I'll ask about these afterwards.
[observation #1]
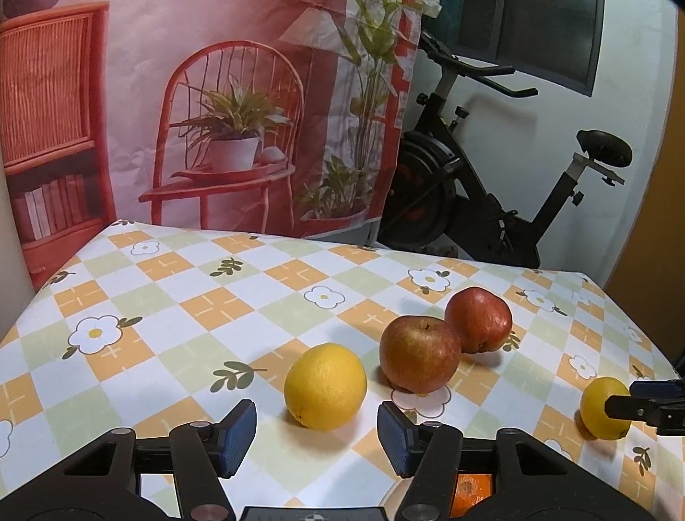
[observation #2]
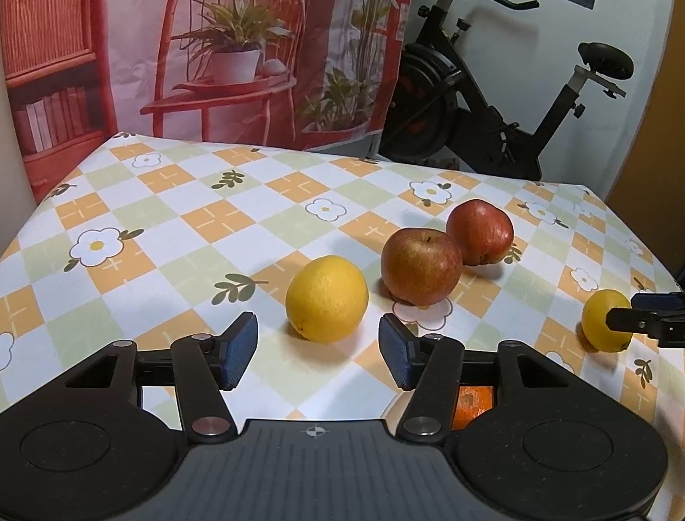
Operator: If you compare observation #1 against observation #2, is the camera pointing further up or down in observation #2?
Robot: down
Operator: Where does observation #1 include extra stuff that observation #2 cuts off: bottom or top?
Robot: top
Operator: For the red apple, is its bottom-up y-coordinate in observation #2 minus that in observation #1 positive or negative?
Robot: positive
